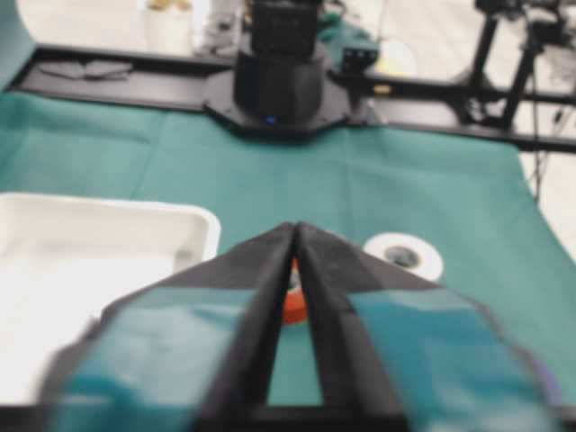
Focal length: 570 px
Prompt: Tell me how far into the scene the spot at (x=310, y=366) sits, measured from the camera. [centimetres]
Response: approx. 45.9 cm

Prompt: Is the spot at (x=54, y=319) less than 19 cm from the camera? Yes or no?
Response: no

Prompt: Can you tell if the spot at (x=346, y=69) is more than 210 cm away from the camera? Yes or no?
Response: no

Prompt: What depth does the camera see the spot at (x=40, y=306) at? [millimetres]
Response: approx. 479 mm

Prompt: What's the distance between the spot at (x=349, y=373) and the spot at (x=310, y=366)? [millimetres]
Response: approx. 383 mm

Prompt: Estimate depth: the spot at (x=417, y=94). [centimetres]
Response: approx. 91.9 cm

